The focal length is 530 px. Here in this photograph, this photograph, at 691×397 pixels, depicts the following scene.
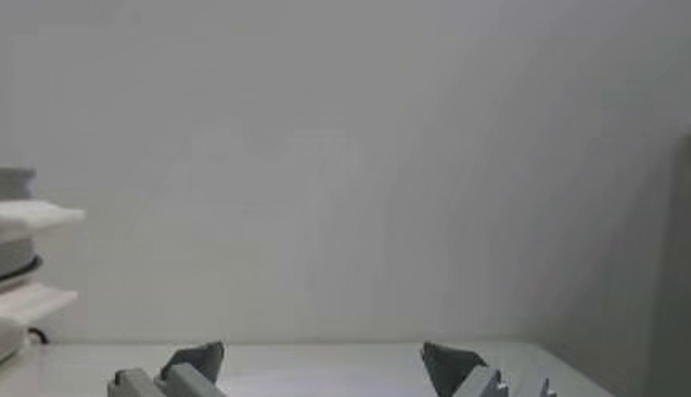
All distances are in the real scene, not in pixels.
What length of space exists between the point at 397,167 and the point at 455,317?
21.5 cm

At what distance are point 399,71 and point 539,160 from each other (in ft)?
0.713

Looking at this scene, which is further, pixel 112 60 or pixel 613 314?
pixel 613 314

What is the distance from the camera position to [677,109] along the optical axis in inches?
28.43

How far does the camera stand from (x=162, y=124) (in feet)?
2.115

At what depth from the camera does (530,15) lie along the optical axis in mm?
689

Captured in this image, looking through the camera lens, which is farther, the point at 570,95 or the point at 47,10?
the point at 570,95

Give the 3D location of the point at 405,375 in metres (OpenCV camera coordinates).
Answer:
(0.065, 0.196, 0.576)

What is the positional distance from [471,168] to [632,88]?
231 millimetres

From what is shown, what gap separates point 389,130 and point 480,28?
0.555 feet

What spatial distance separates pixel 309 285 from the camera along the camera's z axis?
67.8 cm

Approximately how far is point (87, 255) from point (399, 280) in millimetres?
405

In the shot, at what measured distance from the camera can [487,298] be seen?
709mm

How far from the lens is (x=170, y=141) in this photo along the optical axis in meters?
0.647

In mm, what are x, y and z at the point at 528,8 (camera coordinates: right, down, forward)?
(226, -235, 687)

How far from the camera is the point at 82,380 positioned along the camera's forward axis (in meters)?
0.529

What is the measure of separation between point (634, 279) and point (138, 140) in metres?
0.679

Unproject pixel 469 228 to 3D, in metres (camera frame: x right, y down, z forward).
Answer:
(0.160, 0.040, 0.700)

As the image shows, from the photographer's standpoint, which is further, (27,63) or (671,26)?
(671,26)

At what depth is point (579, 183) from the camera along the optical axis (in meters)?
0.714

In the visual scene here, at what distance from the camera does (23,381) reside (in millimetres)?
359
